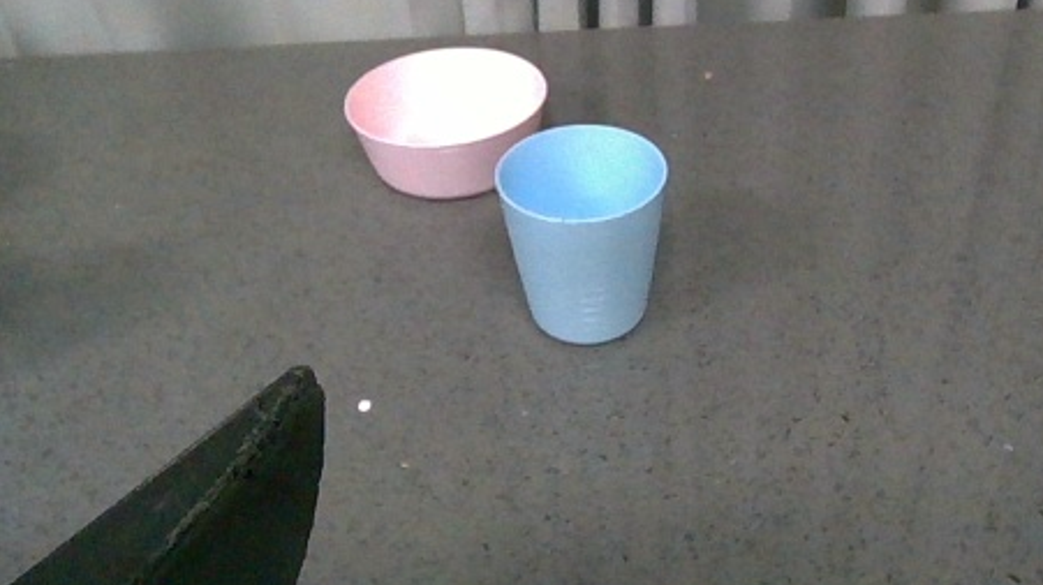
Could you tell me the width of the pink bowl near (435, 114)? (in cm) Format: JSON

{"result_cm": 11.2}

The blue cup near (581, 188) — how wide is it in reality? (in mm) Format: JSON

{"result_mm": 65}

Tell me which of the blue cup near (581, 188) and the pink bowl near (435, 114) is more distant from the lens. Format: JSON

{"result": "pink bowl"}

